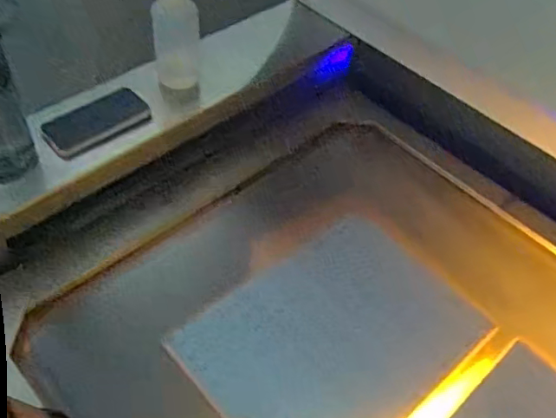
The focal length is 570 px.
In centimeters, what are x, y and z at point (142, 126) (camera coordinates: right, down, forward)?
(-20.0, -12.2, 84.1)

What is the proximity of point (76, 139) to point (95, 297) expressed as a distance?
231mm

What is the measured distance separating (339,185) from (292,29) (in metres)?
0.29

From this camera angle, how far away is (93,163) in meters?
0.80

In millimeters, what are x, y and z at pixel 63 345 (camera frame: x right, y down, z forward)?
(-308, 196, 819)

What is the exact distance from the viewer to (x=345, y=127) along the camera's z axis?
1015 millimetres

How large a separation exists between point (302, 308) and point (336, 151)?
306 mm

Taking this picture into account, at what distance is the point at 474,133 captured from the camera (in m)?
0.95

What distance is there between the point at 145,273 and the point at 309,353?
277 mm

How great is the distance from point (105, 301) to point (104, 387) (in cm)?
12.4

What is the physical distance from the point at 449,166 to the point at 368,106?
0.18m

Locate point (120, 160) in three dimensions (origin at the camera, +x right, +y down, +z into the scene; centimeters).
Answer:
(-22.5, -7.0, 81.5)

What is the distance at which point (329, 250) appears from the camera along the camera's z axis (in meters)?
0.90

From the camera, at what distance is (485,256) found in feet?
2.98

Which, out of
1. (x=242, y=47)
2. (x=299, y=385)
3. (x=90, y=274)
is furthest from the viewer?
(x=242, y=47)

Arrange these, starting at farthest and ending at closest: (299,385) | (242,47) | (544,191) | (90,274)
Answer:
(242,47) → (544,191) → (90,274) → (299,385)

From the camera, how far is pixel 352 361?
781 mm

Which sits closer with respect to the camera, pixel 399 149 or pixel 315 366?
pixel 315 366

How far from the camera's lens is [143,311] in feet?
2.82

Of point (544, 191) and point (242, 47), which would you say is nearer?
point (544, 191)

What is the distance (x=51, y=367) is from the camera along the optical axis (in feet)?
2.66

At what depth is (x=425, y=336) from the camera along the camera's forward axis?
2.695 feet

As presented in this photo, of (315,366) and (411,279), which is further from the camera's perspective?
(411,279)
